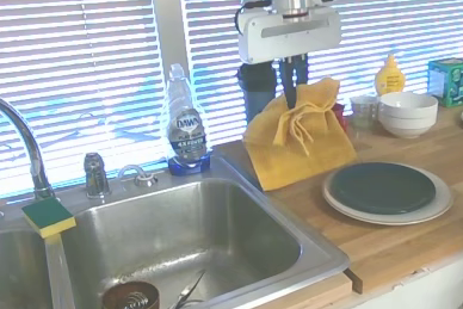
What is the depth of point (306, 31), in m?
0.828
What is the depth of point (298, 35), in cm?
82.2
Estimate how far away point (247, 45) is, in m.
0.776
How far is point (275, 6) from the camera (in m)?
0.779
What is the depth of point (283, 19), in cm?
79.4
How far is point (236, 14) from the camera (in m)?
0.765
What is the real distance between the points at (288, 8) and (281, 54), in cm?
7.7
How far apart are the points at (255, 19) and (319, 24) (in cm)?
13.0
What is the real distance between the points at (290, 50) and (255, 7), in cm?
9.4
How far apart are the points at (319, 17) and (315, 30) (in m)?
0.024
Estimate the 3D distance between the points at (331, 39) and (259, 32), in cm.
14.9
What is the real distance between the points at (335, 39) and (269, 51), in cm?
14.3
